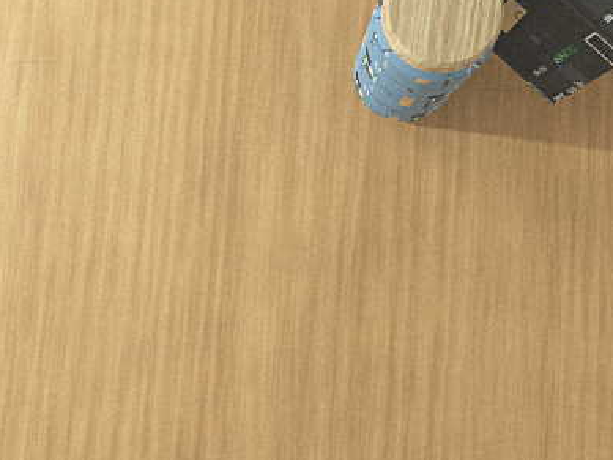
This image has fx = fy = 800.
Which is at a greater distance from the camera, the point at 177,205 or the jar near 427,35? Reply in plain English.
The point at 177,205 lies farther out.
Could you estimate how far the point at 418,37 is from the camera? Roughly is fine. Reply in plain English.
39 cm, roughly.
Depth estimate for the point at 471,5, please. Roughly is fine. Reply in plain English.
Its depth is about 39 cm.
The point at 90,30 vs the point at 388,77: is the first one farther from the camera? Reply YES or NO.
YES
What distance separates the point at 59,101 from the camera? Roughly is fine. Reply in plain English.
It's 52 cm away.
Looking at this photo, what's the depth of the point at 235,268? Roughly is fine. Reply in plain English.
Somewhere near 52 cm.
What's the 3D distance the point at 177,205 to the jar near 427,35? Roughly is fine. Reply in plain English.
About 21 cm, straight-line.
